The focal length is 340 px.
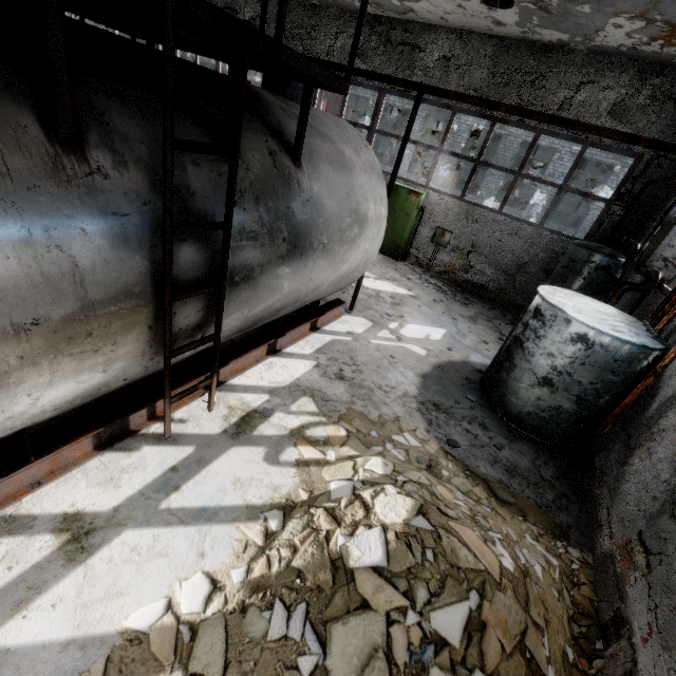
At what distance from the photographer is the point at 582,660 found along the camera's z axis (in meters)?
3.20

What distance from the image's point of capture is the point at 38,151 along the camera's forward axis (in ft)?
6.79

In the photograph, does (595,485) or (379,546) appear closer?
(379,546)

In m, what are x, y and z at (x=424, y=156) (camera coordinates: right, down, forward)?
(12.64, -26.60, 49.62)

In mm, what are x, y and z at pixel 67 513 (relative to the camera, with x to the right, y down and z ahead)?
(-2492, 1618, 3109)

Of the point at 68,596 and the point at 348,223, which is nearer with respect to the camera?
the point at 68,596

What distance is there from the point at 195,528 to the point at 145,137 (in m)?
3.48

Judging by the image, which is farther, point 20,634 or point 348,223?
point 348,223

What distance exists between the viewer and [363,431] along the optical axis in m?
4.94

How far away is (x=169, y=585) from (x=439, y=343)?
6694mm

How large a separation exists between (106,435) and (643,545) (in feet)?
19.2

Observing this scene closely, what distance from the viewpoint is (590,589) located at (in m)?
3.82

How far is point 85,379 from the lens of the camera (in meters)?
2.81

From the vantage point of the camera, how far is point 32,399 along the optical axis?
2521 millimetres

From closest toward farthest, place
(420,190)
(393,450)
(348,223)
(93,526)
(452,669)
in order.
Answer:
(452,669) → (93,526) → (393,450) → (348,223) → (420,190)

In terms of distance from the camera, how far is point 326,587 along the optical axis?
2703mm

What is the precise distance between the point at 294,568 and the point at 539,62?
1303 cm

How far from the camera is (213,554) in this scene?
3.15 metres

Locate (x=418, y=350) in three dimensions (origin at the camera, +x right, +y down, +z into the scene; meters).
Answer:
(1.78, 0.27, 7.46)

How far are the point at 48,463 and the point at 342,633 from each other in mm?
3093

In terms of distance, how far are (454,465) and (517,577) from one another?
189 centimetres

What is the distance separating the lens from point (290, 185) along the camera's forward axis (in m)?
4.05

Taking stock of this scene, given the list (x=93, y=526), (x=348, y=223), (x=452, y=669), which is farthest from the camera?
(x=348, y=223)
